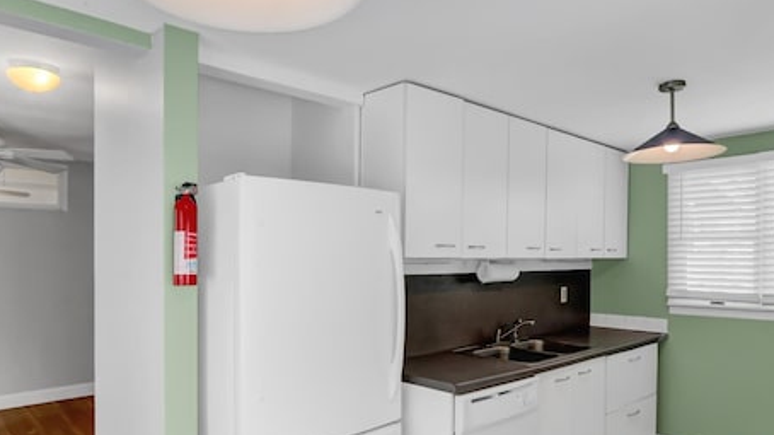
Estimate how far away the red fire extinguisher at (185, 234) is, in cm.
197.9
